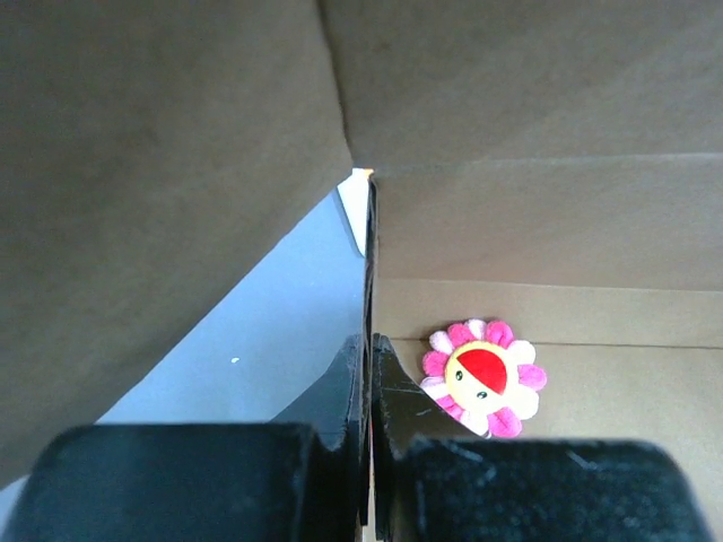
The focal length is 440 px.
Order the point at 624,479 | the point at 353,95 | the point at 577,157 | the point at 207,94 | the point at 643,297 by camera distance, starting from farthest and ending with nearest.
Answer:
1. the point at 643,297
2. the point at 577,157
3. the point at 353,95
4. the point at 207,94
5. the point at 624,479

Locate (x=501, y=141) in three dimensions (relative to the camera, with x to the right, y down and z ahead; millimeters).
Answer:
(38, -37, 125)

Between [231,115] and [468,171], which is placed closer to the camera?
[231,115]

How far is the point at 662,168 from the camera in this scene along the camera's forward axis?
0.136 m

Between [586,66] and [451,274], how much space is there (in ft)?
0.491

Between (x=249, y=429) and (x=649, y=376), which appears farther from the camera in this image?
(x=649, y=376)

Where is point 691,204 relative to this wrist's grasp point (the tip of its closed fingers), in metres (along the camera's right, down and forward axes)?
(0.116, -0.043, 0.008)

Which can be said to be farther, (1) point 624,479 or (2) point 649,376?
(2) point 649,376

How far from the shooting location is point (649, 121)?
115mm

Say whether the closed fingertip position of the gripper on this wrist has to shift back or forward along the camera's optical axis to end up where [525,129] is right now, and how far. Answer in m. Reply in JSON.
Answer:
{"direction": "back", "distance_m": 0.030}

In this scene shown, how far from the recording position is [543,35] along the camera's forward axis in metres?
0.090

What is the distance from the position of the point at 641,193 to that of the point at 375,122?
0.323ft

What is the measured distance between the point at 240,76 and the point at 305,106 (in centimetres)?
2.2

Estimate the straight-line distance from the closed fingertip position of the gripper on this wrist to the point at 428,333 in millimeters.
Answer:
118

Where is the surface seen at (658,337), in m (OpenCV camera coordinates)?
(0.181, 0.041, 0.271)

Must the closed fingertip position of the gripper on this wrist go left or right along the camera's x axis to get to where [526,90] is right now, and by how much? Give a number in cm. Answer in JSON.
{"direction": "right", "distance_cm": 3.7}

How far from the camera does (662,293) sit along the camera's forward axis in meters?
0.253

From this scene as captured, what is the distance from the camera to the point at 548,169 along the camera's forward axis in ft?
0.452

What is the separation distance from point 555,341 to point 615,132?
0.180 metres

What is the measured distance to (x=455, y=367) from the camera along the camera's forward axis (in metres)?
0.240

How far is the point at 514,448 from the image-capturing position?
0.032m

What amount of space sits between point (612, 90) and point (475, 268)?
131 mm

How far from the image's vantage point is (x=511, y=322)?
26.3 cm

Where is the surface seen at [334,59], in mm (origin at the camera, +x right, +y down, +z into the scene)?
(-7, -47, 97)

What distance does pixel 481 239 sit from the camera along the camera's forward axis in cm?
19.2

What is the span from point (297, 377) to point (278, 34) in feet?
0.674

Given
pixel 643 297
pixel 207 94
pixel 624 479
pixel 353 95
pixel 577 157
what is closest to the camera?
pixel 624 479
